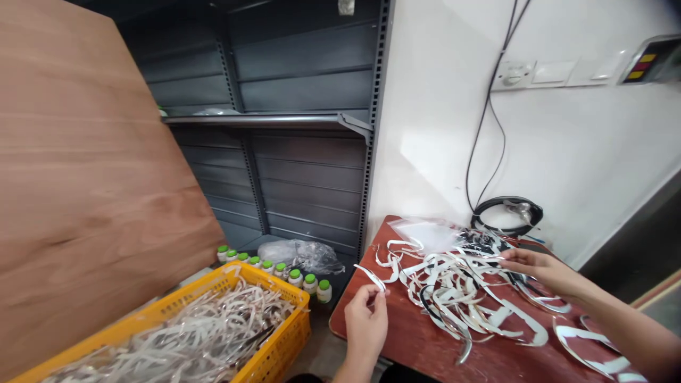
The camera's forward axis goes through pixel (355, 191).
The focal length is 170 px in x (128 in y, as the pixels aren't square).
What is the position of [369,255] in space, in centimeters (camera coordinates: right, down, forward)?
(4.5, 26.5, 52.5)

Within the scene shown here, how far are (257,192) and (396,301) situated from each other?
3.390 ft

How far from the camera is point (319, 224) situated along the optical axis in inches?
39.34

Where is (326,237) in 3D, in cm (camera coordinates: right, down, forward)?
(-17.2, 36.9, 101.7)

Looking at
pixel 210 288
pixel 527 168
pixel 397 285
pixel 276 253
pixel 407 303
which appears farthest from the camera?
pixel 276 253

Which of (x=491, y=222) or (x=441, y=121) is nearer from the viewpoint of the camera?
(x=441, y=121)

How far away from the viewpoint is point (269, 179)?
999 mm

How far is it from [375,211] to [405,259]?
38.2 centimetres

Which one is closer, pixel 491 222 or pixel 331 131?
pixel 331 131

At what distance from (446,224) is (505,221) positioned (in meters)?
0.223

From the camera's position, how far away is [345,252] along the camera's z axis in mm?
1008

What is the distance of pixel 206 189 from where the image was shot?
3.930 feet

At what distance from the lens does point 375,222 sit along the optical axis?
91.3 cm

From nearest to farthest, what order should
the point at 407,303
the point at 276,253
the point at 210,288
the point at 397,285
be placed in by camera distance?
the point at 407,303, the point at 397,285, the point at 210,288, the point at 276,253

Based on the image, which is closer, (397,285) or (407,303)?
(407,303)

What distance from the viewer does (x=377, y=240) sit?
2.010 feet

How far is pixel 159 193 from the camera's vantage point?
0.693 metres

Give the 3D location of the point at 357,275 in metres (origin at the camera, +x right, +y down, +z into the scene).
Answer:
(0.006, 0.287, 0.435)

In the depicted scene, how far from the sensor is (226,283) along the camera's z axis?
2.475 ft

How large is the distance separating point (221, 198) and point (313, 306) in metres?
1.081

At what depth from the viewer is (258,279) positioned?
71.6cm

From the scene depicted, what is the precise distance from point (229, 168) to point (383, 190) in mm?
929

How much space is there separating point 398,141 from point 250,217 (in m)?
1.176
